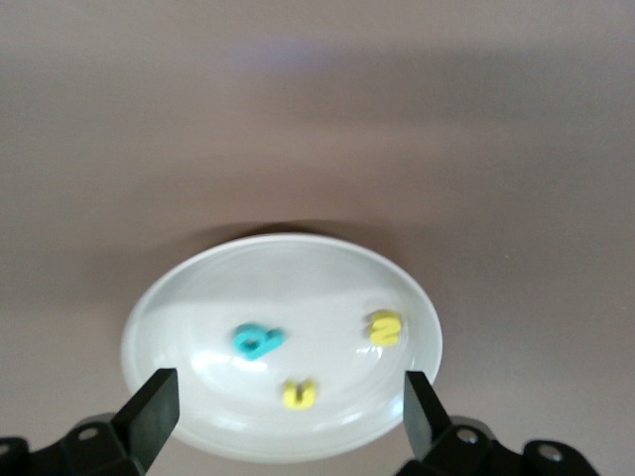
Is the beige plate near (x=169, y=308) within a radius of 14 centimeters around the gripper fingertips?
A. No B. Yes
B
